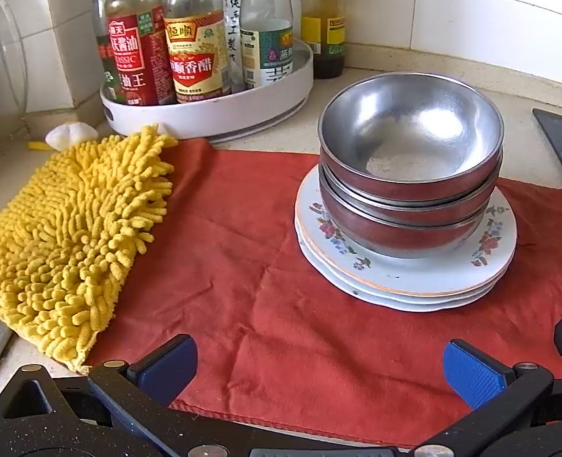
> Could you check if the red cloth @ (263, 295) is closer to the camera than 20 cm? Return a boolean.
false
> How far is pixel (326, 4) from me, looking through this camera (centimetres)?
47.9
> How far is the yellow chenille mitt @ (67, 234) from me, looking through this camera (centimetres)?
31.8
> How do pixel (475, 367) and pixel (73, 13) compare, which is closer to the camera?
pixel (475, 367)
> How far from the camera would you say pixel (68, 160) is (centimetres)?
40.1
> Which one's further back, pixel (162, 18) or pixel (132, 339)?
pixel (162, 18)
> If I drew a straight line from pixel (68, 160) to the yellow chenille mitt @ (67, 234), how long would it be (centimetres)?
13.0
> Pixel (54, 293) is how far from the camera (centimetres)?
25.0
